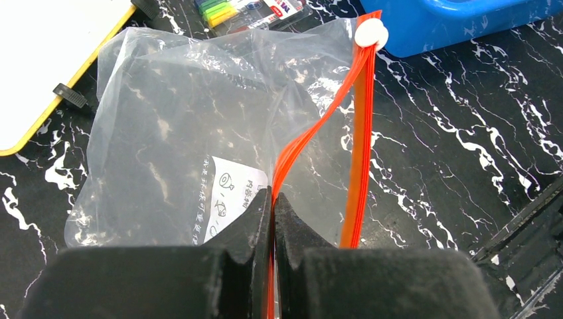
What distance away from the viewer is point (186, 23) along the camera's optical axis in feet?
1.292

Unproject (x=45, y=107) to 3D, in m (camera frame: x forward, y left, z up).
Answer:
(0.307, 0.250, 0.060)

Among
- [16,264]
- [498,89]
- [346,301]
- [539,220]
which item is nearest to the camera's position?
[346,301]

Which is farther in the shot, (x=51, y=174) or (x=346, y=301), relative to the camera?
(x=51, y=174)

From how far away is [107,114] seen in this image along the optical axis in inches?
13.70

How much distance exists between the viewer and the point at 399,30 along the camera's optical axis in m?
0.371

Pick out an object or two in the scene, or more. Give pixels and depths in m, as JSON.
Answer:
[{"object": "white slider", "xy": [370, 32], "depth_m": 0.150}]

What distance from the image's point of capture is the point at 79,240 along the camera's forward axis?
0.997 ft

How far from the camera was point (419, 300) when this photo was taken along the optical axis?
0.099 feet

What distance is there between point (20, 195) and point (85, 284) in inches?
14.90

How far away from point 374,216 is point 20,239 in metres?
0.391

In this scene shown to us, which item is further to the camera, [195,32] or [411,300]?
[195,32]

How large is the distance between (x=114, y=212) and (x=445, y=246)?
398 mm

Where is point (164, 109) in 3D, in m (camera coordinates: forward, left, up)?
(0.357, 0.140, 0.066)

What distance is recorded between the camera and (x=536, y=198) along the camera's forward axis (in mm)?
384

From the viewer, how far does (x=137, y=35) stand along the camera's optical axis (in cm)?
37.7

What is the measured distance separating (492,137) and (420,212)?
16.5 cm

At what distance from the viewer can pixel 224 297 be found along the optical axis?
0.041 metres
